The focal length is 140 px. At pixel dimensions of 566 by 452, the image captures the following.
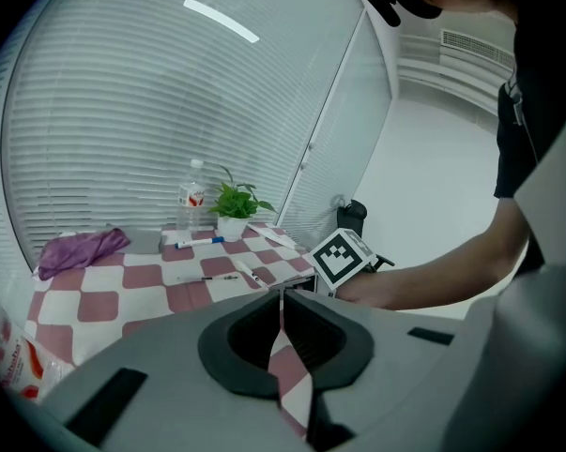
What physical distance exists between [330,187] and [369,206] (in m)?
0.712

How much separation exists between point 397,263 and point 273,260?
1.581 m

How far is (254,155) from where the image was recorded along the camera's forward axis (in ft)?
1.651

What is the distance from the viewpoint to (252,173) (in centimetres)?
54.1

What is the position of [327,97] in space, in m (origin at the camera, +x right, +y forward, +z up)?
(0.225, 0.544, 0.643)

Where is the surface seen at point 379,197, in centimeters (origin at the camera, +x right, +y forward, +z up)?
(106.4, 136.8, 30.8)

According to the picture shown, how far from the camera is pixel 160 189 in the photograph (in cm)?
33.9

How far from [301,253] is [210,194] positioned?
0.414 m

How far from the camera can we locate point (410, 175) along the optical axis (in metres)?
1.156

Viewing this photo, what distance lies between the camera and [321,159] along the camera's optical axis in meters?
0.800

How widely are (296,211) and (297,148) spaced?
1.299ft

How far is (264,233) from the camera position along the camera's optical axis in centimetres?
59.7

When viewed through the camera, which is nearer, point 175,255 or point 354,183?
point 175,255

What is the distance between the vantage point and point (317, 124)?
599 mm

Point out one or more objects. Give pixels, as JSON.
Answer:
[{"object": "bottle", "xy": [7, 362]}]

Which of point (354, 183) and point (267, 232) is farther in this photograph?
point (354, 183)

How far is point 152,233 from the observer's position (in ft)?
1.066

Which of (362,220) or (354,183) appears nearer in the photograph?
(354,183)
